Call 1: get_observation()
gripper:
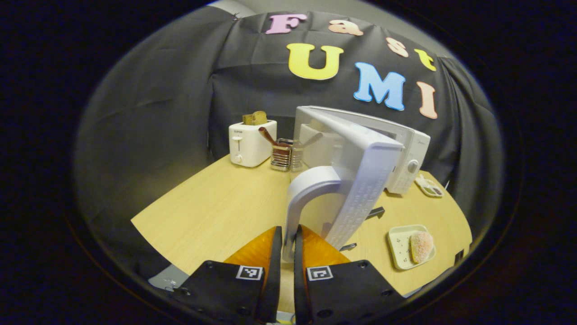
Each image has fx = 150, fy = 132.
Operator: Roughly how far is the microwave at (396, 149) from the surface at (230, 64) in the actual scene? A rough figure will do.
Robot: 1028 mm
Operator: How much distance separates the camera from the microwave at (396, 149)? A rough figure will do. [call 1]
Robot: 80 mm
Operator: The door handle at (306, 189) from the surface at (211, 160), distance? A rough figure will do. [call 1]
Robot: 988 mm
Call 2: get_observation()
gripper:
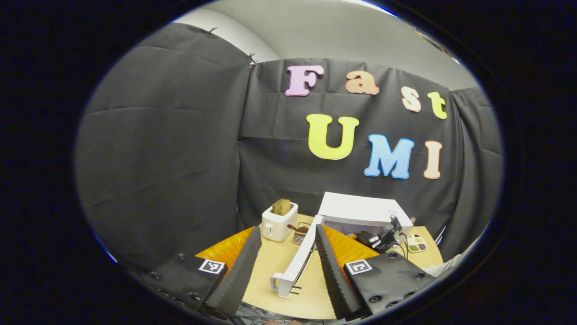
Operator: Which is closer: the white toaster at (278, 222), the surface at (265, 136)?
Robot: the white toaster at (278, 222)
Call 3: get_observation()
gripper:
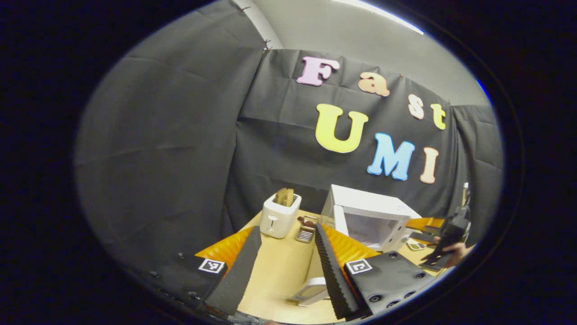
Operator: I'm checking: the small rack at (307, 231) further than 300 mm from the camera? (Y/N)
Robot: Y
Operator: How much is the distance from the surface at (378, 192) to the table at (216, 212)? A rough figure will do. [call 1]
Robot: 343 mm
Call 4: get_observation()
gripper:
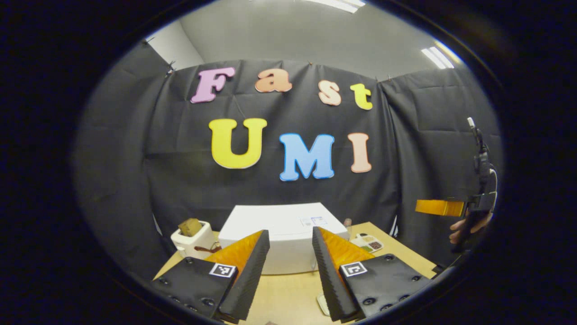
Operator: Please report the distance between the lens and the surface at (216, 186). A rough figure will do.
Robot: 763 mm
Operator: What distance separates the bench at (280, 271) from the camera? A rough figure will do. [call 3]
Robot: 361 mm
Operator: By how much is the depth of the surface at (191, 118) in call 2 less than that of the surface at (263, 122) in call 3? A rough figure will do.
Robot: 250 mm
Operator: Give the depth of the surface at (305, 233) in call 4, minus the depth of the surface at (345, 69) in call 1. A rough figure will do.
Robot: -201 mm
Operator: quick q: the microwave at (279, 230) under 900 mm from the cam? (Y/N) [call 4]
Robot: Y
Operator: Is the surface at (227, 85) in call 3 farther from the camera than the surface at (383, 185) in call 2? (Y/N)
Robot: N
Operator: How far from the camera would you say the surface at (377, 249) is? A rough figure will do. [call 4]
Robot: 516 mm
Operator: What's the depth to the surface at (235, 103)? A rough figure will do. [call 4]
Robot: 789 mm
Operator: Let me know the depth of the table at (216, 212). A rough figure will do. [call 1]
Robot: 306 mm
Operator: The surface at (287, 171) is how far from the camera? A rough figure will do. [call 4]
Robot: 870 mm
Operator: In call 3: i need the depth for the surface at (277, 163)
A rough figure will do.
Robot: 908 mm
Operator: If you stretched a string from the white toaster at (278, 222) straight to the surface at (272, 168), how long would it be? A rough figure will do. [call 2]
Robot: 494 mm
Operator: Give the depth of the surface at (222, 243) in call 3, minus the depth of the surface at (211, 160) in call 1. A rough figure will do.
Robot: -817 mm
